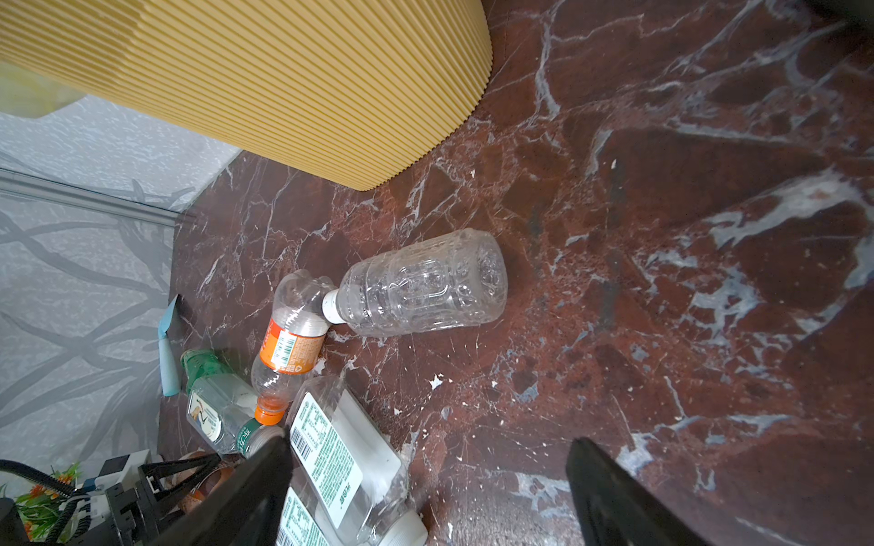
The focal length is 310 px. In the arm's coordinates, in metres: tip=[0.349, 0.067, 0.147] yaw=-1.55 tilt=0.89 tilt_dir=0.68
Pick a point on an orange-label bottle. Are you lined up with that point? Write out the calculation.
Orange-label bottle: pixel (289, 351)
Where the gripper would land, going straight down: (548, 391)
Error right in the image ≈ -0.231 m
Error up in the image ≈ 0.023 m
Image right, in the arm's axes = (cos(yaw), sin(yaw)) = (cos(-1.55), sin(-1.55)) = (0.021, -1.000)
Image up, in the arm's axes = (-sin(yaw), cos(yaw)) = (1.000, 0.021)
Move = error right × image right + error up × image up = -0.231 × (0.021, -1.000) + 0.023 × (1.000, 0.021) = (0.018, 0.231) m
Target = tip + move = (0.349, 0.067) + (0.018, 0.231) = (0.367, 0.298) m
Distance to move = √(0.018² + 0.231²) = 0.232 m
Lined up (within 0.02 m)? 0.232 ≥ 0.02, so no
